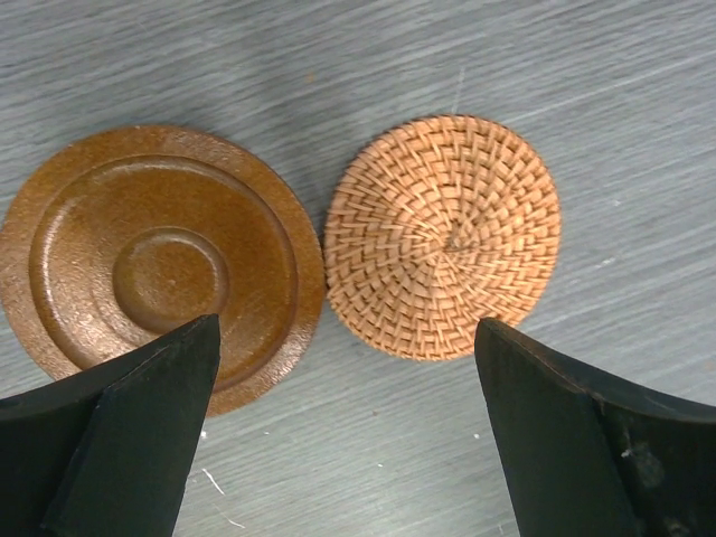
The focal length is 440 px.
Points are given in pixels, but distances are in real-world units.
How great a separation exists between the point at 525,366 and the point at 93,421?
0.303 feet

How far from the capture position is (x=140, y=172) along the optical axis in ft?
0.475

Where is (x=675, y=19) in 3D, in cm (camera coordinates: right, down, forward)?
(12.3, -9.6, 16.6)

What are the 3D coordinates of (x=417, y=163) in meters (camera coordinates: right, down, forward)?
(0.024, -0.040, 0.161)

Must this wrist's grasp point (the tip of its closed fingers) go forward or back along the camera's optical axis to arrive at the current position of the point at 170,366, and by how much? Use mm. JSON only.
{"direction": "back", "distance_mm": 40}

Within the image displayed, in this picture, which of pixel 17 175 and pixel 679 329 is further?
pixel 679 329

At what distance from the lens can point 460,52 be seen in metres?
0.157

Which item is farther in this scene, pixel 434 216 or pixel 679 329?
pixel 679 329

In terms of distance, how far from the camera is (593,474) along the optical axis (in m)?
0.077

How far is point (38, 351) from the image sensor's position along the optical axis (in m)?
0.156

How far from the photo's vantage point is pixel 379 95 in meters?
0.158

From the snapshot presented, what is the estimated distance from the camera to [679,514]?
6.0 centimetres

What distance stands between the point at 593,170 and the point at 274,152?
0.421 ft

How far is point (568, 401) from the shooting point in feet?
0.277

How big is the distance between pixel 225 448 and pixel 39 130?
14.0cm

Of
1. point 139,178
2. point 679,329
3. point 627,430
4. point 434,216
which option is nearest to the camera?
point 627,430

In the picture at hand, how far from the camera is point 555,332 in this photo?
0.650 ft

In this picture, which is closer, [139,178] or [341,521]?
[139,178]

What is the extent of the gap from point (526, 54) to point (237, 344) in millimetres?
152

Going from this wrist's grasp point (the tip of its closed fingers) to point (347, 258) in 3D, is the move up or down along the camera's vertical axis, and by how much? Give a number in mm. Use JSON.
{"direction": "up", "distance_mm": 23}

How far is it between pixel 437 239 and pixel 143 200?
107 millimetres

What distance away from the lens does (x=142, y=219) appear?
15.0cm

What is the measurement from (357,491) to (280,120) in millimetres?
168

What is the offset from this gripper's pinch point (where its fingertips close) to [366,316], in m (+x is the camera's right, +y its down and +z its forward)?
(0.008, -0.001, 0.026)

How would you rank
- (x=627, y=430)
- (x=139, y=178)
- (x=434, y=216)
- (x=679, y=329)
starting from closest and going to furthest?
(x=627, y=430) → (x=139, y=178) → (x=434, y=216) → (x=679, y=329)

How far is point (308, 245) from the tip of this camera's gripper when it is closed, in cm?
3.3

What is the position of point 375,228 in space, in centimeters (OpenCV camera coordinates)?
(0.9, -1.7, 16.6)
